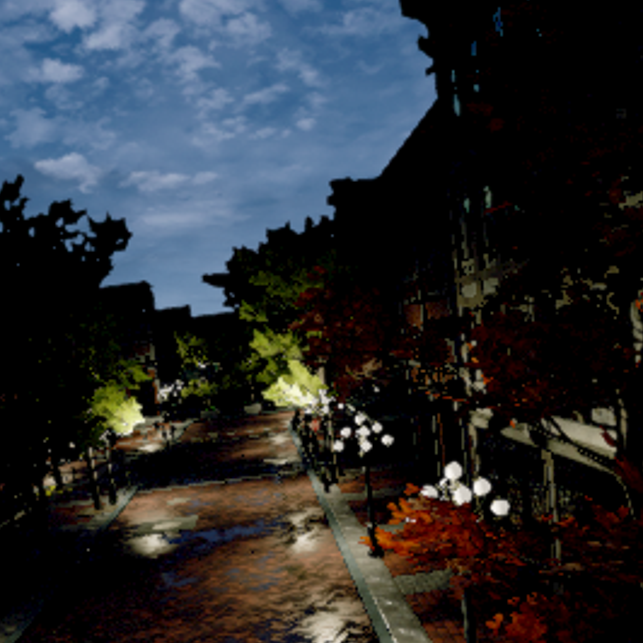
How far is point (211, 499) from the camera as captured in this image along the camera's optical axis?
30.2m

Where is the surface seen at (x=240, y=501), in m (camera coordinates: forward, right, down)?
(29.01, -3.14, 7.00)

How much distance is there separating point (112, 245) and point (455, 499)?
22.2 m

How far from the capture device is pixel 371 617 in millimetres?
15032

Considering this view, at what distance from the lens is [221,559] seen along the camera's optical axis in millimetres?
21124

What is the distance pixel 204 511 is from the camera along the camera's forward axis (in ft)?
91.8

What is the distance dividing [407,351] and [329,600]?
12.8 meters

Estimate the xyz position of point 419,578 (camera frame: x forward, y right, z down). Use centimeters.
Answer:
(1715, 223, 591)

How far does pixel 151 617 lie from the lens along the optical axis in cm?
1688

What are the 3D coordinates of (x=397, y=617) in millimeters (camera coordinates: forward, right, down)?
(14912, 1526, 5954)

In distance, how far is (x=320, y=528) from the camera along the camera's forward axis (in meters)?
23.4

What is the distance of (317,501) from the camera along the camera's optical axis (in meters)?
27.4

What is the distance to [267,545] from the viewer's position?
22.1m

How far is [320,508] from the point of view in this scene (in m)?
26.2
